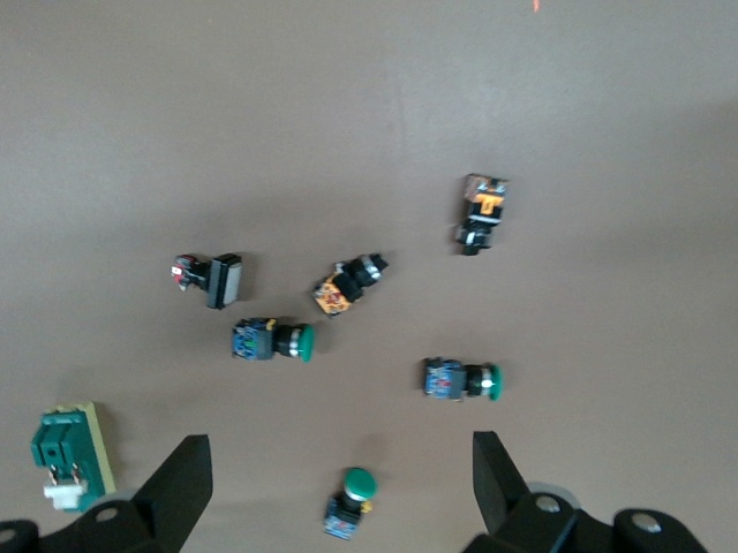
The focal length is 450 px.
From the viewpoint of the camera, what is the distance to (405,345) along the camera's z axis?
0.473 m

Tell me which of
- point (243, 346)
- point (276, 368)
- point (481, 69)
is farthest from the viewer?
point (276, 368)

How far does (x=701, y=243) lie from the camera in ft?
1.470

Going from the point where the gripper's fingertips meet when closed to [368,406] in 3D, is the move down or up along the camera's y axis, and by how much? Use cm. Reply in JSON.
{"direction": "down", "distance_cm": 8.1}

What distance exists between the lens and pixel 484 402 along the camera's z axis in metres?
0.492

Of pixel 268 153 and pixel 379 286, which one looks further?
pixel 379 286

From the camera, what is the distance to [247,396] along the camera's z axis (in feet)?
1.598

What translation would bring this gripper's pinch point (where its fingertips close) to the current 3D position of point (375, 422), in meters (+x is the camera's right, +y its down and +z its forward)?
(0.015, 0.101, 0.333)

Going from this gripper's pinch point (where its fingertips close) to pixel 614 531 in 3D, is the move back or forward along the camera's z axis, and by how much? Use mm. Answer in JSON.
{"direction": "back", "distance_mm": 65}

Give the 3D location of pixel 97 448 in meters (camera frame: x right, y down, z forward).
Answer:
(-0.305, 0.189, 0.491)

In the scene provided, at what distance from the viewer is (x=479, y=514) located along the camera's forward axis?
53.1 cm

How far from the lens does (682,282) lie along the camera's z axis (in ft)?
1.505

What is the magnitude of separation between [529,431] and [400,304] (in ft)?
0.699

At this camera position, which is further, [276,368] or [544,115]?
[276,368]

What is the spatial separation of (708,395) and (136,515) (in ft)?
1.922

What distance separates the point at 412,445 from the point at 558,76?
40.8 cm

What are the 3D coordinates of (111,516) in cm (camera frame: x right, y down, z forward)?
(-6.0, 5.5, 10.1)

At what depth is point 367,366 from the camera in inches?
18.88

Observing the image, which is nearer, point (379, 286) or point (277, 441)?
point (379, 286)

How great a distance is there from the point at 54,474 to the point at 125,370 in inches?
4.88

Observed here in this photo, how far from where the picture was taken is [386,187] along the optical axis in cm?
43.1

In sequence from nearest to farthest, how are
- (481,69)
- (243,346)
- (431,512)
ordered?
1. (481,69)
2. (243,346)
3. (431,512)

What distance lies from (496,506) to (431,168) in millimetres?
349

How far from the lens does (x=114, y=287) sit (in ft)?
1.486

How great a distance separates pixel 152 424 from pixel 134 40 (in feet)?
1.282

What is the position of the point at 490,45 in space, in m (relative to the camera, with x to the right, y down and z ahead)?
(0.107, -0.210, 0.399)

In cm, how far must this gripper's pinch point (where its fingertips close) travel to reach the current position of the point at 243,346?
30.2
